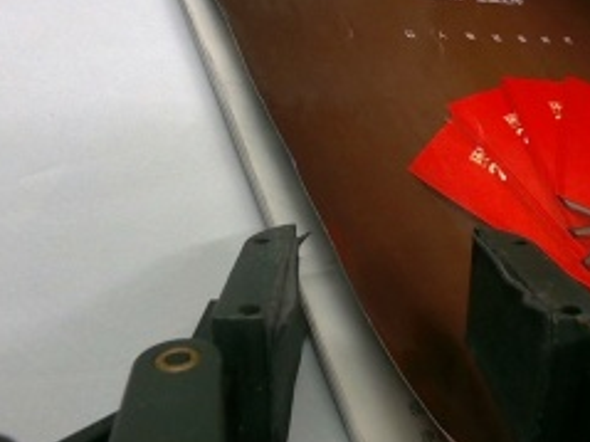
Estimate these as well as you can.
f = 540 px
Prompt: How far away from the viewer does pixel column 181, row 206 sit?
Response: Its depth is about 0.12 metres.

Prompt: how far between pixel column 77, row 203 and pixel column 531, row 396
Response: Roughly 0.09 metres.

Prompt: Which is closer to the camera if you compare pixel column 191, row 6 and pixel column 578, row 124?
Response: That would be pixel column 191, row 6.

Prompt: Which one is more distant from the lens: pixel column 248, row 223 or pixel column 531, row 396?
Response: Pixel column 248, row 223 sits farther back.

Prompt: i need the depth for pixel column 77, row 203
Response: Roughly 0.12 metres.

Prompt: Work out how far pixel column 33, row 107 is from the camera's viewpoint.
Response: About 0.13 metres.

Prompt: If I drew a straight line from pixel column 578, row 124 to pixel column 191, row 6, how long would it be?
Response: Close to 0.13 metres.

